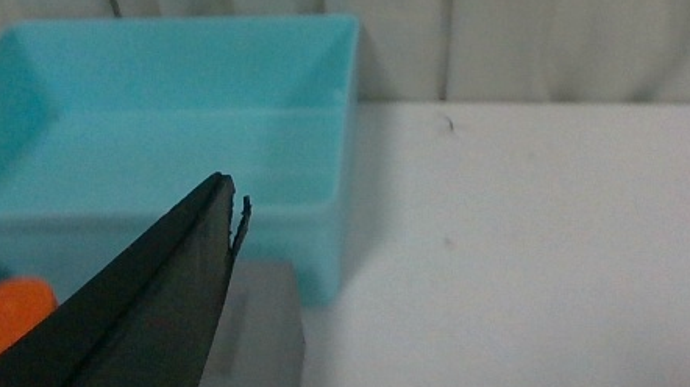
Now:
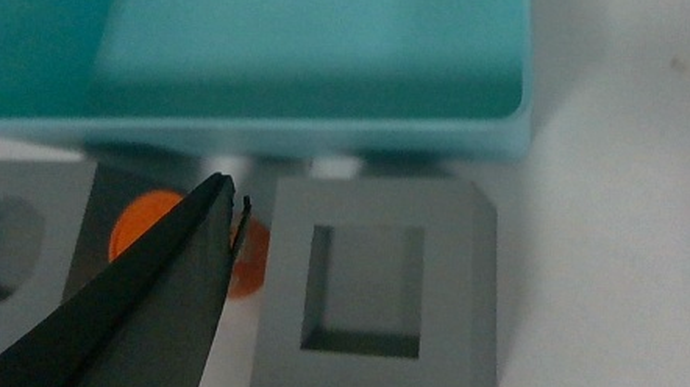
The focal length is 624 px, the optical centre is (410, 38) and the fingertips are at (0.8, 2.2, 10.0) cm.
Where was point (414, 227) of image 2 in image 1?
[242, 292]
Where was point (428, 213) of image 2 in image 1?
[254, 276]
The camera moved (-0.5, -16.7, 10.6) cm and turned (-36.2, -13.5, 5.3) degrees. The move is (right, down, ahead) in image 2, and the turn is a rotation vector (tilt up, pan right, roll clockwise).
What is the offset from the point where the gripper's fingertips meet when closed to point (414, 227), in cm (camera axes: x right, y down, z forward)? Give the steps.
In image 1: (242, 292)
Lens distortion: small
Corrected for the turn = (242, 292) rotated by (36.2, 13.5, -5.3) degrees = (406, -114)
Shift in y = -114 - 227 = -341 px
Pixels from centre = -114 - 38 = -152 px
Depth = (focal length * move down - pixels from centre * move ahead) / shift = (624 * (-16.7) - (-152) * 10.6) / (-341) = (-10420.8 - (-1611.2)) / (-341) = -8809.6 / (-341) = 25.8 cm
Right of the camera = (x - centre x) * depth / focal length = (414 - 410) * 25.8 / 624 = 0.2 cm
Down from the camera = (y - centre y) * depth / focal length = (227 - 38) * 25.8 / 624 = 7.8 cm
Offset = (right, down, depth) - fingertips = (0.2, 7.8, 25.8) - (0.8, 2.2, 10.0) = (-0.6, 5.6, 15.8) cm
Is that point where the fingertips would close? no
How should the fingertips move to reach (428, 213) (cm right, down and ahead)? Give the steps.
In image 1: (254, 276)
Lens distortion: small
Corrected for the turn = (254, 276) rotated by (36.2, 13.5, -5.3) degrees = (414, -129)
Shift in y = -129 - 213 = -342 px
Pixels from centre = -129 - 38 = -167 px
Depth = (focal length * move down - pixels from centre * move ahead) / shift = (624 * (-16.7) - (-167) * 10.6) / (-342) = (-10420.8 - (-1770.2)) / (-342) = -8650.6 / (-342) = 25.3 cm
Right of the camera = (x - centre x) * depth / focal length = (428 - 410) * 25.3 / 624 = 0.7 cm
Down from the camera = (y - centre y) * depth / focal length = (213 - 38) * 25.3 / 624 = 7.1 cm
Offset = (right, down, depth) - fingertips = (0.7, 7.1, 25.3) - (0.8, 2.2, 10.0) = (-0.1, 4.9, 15.3) cm
Is that point where the fingertips would close? no
